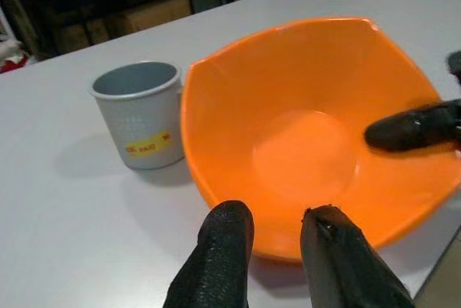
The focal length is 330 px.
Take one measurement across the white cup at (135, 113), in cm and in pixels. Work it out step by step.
Real span ≈ 10.0 cm
Edge pixels: (134, 64), (138, 169)
Apparent span = √((138 - 134)² + (169 - 64)²) = 105 px
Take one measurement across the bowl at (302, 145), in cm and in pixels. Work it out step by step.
Real span ≈ 19.3 cm
Edge pixels: (197, 187), (436, 93)
Apparent span = √((436 - 197)² + (187 - 93)²) = 257 px
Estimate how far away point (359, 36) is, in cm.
26.3
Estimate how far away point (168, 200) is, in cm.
30.4
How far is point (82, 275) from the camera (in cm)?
25.1
